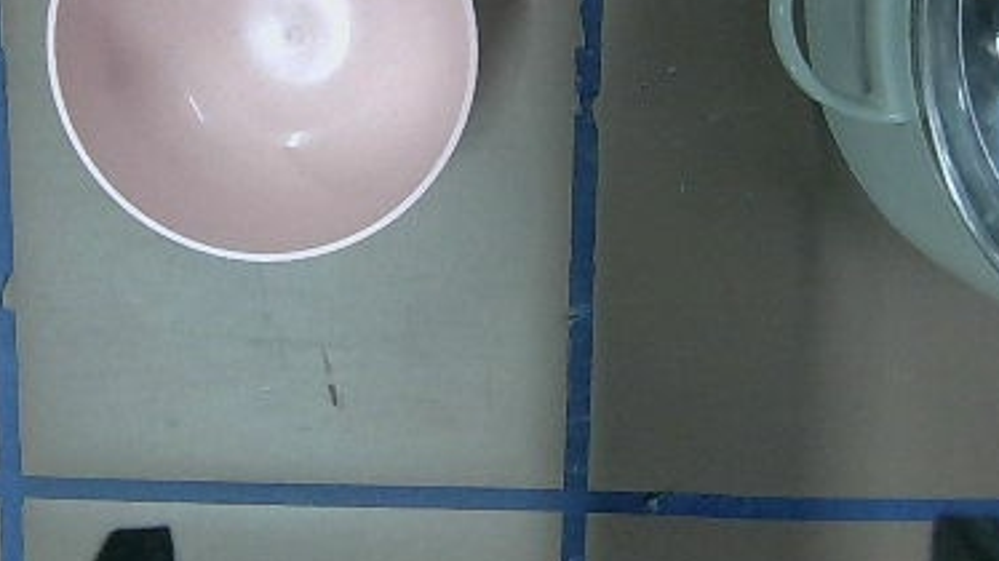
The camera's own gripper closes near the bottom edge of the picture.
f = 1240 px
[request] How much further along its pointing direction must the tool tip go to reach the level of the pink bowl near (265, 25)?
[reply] About 13.1 inches
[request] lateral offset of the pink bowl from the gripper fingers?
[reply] Left 3.3 inches
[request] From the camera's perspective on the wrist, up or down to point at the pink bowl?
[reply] Up
